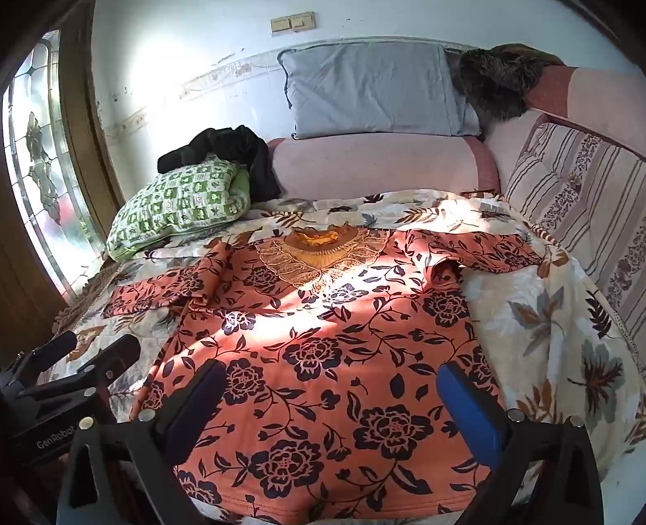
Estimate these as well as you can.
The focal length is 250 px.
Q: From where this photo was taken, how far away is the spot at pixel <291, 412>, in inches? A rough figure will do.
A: 10 in or so.
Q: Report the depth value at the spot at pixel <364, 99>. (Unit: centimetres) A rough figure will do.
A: 69 cm or so.
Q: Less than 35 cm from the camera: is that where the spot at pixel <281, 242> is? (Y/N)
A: N
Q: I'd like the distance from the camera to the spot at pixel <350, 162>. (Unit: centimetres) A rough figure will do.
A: 70 cm, roughly.
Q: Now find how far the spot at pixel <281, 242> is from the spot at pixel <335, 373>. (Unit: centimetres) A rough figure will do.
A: My estimate is 35 cm.
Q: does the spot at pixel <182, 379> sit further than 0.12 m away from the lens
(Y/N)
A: Y
